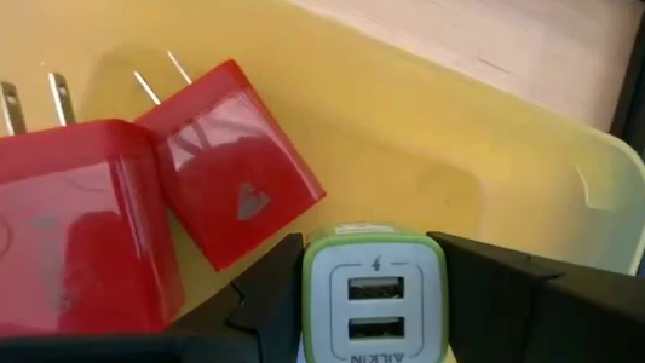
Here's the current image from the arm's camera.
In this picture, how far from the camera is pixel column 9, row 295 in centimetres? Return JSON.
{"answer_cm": 9.6}
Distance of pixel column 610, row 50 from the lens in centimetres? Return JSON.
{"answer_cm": 17.5}
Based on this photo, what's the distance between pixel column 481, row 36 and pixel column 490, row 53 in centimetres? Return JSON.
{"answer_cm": 0.8}
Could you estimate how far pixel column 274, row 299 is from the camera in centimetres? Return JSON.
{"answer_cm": 6.7}
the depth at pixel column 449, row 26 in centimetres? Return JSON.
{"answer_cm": 16.6}
